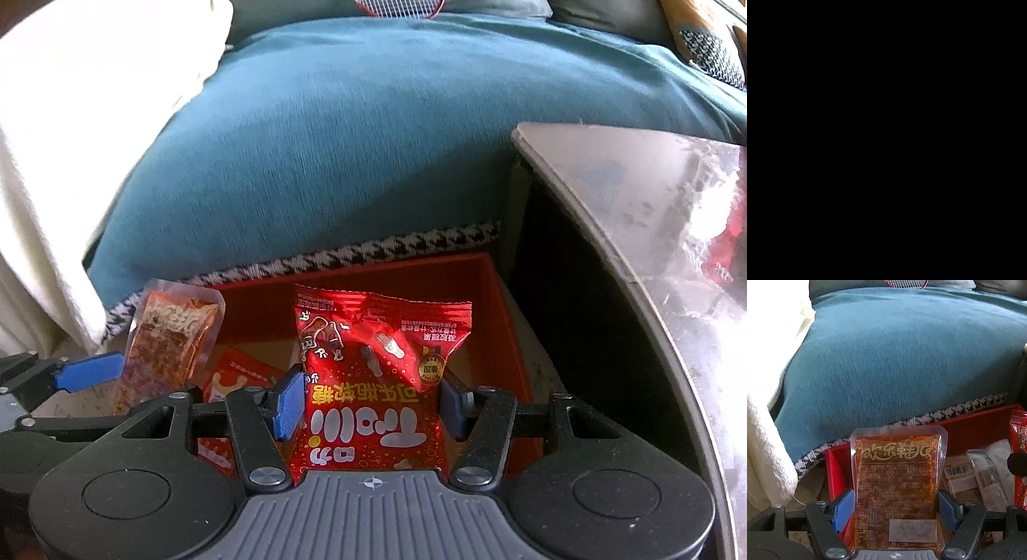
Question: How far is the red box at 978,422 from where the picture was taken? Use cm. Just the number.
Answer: 26.2

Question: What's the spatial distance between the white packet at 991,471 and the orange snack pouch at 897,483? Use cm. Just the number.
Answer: 12.4

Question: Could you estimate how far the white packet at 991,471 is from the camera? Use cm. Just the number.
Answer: 20.1

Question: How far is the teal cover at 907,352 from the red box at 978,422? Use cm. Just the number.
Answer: 13.6

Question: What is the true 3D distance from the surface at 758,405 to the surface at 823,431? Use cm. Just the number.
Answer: 8.1

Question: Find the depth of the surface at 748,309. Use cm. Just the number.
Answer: 14.3

